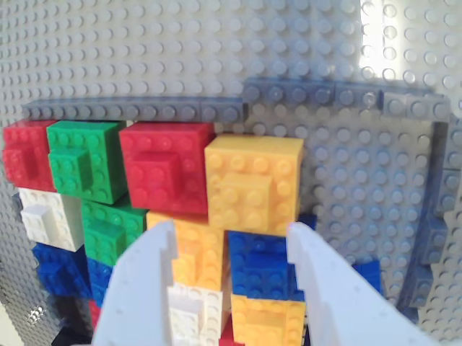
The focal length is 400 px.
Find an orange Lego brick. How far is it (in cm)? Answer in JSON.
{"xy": [253, 171], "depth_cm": 13.8}
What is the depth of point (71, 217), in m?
0.175
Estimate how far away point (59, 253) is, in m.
0.183
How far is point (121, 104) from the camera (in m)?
0.157
